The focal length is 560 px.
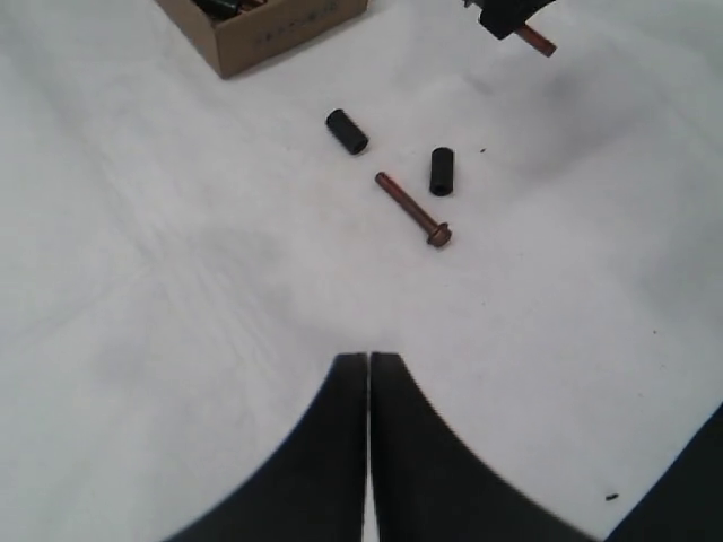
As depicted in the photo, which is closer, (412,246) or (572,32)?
(412,246)

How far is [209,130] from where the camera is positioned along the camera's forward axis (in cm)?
43.2

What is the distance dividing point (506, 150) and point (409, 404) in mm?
386

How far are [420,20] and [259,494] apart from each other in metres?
0.499

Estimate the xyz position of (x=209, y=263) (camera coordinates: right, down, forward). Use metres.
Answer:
(-0.105, 0.012, 0.383)

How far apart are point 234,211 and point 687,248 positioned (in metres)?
0.339

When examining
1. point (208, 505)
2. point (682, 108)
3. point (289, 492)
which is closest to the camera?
point (289, 492)

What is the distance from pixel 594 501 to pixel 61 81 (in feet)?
1.567

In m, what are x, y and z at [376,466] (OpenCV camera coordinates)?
(0.003, 0.040, 0.101)

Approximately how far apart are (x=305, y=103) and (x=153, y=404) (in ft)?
0.830

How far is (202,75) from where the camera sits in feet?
1.493

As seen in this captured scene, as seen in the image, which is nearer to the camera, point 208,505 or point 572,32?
point 208,505

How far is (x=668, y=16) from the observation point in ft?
1.754

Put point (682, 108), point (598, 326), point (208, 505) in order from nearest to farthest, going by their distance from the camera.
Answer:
1. point (208, 505)
2. point (598, 326)
3. point (682, 108)

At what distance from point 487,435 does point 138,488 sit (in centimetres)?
20.8

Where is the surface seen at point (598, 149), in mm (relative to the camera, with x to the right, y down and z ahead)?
(192, -79, 458)

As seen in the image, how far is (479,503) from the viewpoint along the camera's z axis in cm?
6.6

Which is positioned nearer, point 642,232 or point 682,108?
point 642,232

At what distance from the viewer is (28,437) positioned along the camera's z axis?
32.5cm

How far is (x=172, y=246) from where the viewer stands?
0.386 meters

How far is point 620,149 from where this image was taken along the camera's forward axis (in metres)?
0.460

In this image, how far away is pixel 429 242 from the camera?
40.1 cm

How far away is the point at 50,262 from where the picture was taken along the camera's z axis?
0.371m
